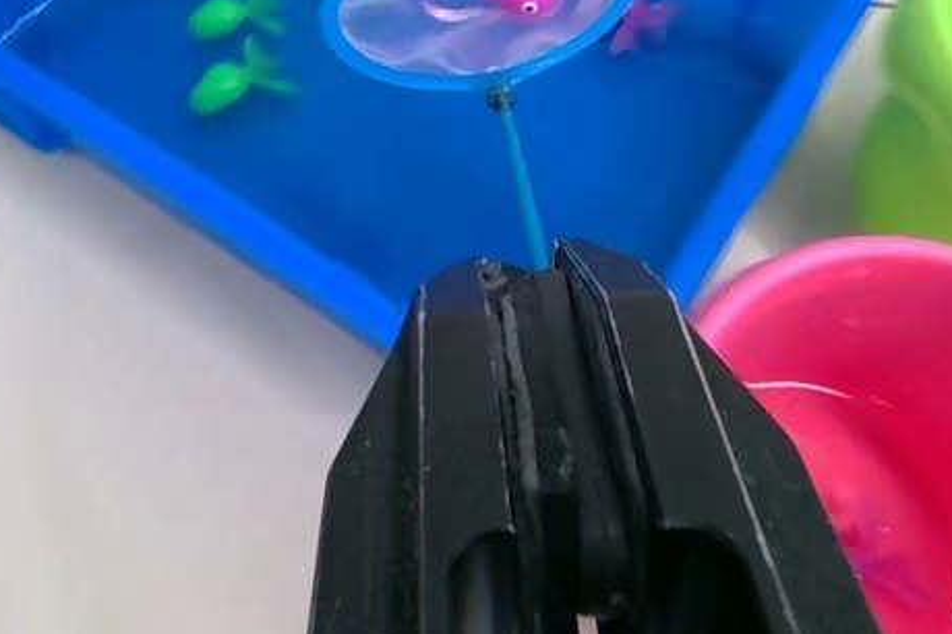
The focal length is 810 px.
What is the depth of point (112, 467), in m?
0.265
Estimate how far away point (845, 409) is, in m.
0.228
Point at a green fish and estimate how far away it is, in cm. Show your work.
Position in the image: (226, 81)
Endpoints: (210, 115), (274, 63)
Size in pixels = √((274 - 210)² + (115 - 63)²) = 82 px
True size ≈ 3.2 cm
Distance = focal length · true size / size in pixels = 810 · 3.2 / 82 = 31.6 cm
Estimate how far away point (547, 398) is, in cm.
6.6
